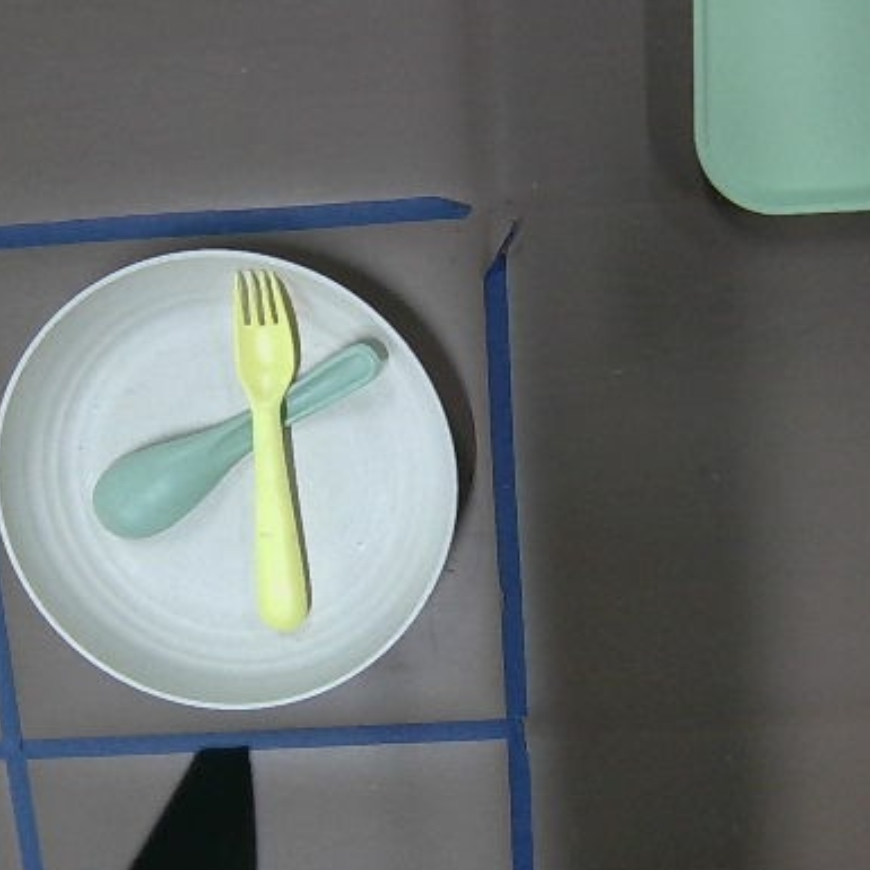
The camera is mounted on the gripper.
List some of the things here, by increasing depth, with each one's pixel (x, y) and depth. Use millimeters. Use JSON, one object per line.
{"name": "yellow fork", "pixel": [263, 324], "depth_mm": 449}
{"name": "teal spoon", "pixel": [145, 491], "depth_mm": 458}

